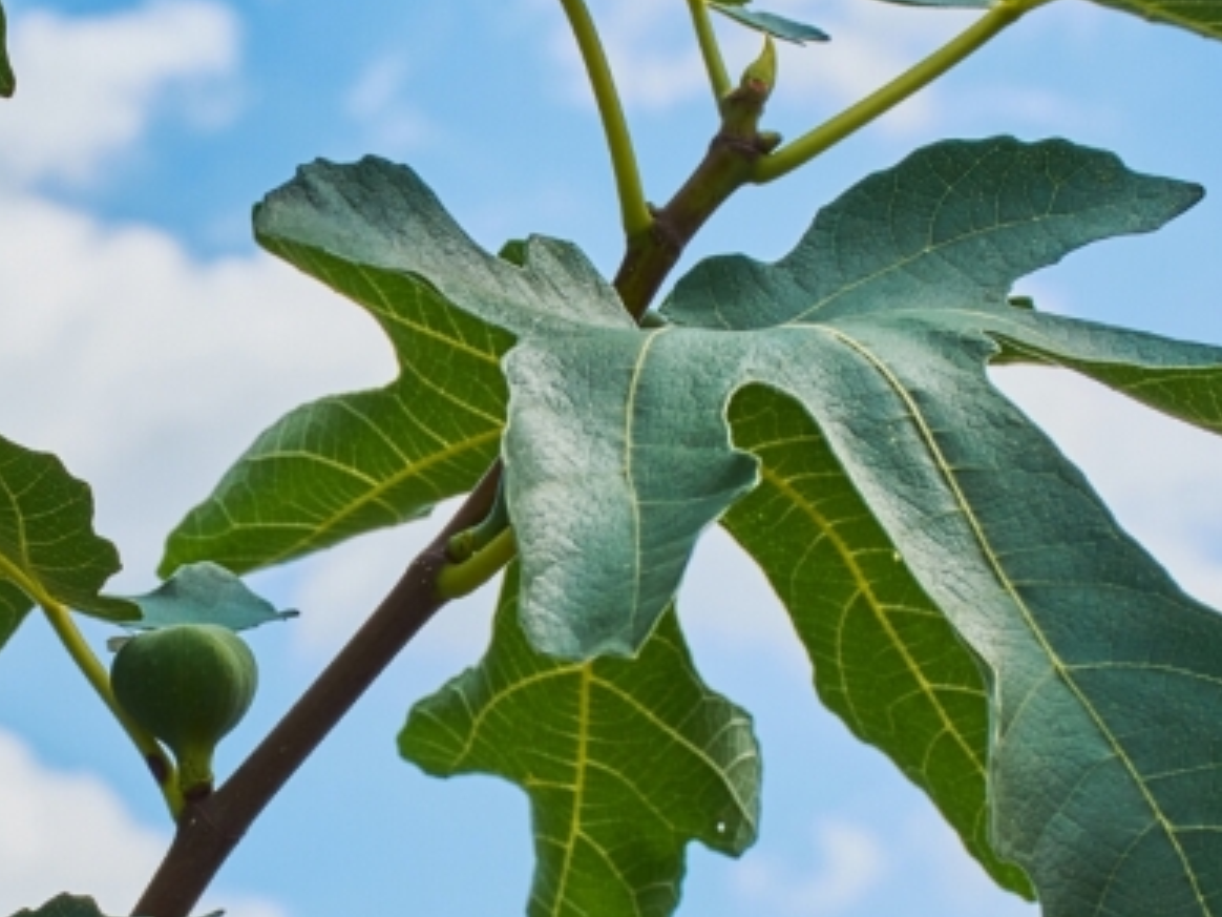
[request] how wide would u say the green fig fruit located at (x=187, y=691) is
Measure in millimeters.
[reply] I'd estimate 30 millimeters.
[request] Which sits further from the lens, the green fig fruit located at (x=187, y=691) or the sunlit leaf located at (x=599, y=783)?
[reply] The sunlit leaf is deeper.
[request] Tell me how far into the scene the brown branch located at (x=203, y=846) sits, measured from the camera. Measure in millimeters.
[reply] Estimated at 772 millimeters.
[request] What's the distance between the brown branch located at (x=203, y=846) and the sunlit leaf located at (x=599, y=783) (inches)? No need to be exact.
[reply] Straight line: 8 inches.
